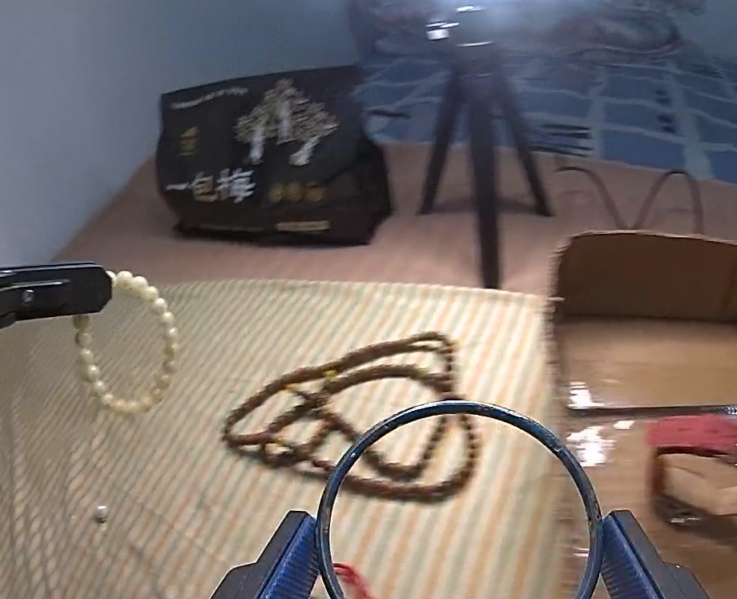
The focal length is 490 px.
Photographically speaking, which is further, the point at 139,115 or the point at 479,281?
the point at 139,115

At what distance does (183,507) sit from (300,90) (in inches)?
12.61

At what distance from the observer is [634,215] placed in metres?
0.39

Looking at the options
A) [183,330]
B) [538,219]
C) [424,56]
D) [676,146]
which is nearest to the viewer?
[183,330]

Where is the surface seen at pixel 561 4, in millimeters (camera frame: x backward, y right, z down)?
(-859, 365, -651)

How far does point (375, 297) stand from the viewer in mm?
352

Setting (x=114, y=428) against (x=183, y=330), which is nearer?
(x=114, y=428)

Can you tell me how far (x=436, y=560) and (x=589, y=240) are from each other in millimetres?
195

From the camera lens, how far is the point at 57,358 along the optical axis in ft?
1.27

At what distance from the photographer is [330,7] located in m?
1.01

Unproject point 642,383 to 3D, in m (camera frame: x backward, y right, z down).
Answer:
(-0.243, 0.153, 0.043)

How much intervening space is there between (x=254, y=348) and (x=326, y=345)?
5.4 centimetres

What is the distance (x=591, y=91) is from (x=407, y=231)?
1.830 feet

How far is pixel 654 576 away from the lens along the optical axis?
68 mm

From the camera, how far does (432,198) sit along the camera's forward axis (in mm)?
440

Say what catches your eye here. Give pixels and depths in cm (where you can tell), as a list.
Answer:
- black printed bag (270,162): 41.4 cm
- thin blue bangle (458,410)
- tiny loose bead (102,516): 25.5 cm
- ring-light tripod (482,146)
- long brown bead necklace (350,410)

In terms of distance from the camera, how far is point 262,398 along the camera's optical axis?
29.7 centimetres

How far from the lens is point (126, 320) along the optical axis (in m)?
0.40
